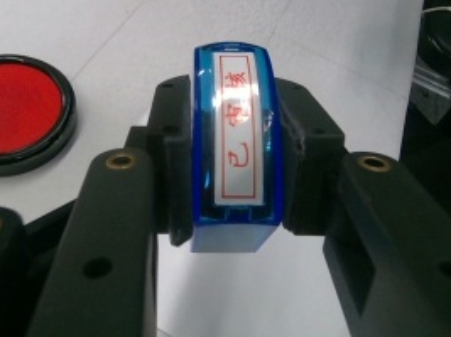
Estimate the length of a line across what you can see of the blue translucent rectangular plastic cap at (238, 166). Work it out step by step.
Physical size ≈ 6.2 cm
Edge pixels: (238, 42), (238, 251)
Size in pixels = 251 − 42 = 209 px
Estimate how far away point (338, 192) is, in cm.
8.0
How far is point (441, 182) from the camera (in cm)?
26.1
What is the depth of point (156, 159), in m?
0.087
